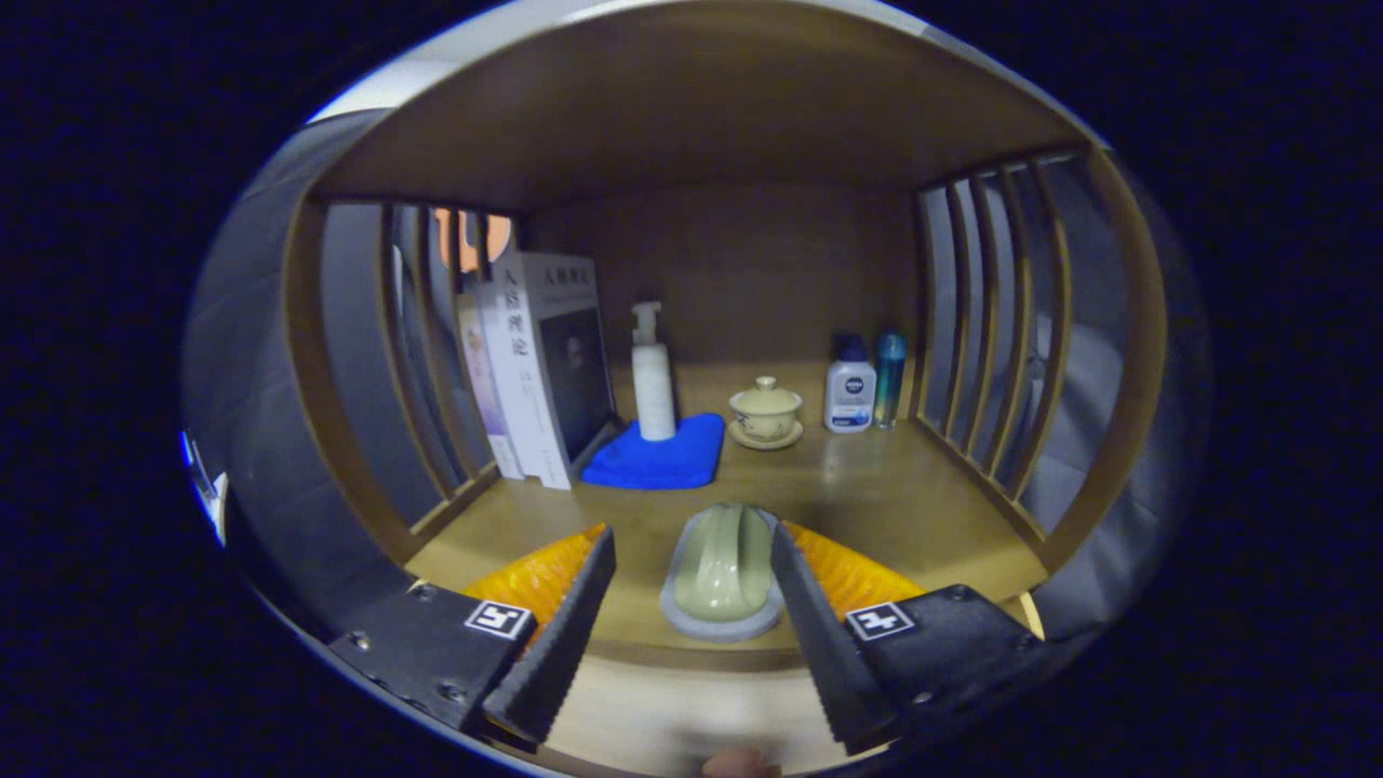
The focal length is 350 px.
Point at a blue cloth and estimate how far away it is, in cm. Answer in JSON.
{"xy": [635, 463], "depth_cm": 35.2}
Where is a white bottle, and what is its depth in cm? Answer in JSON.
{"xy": [847, 414], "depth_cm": 41.6}
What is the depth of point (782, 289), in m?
0.407
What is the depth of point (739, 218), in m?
0.380
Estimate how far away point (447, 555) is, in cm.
21.0
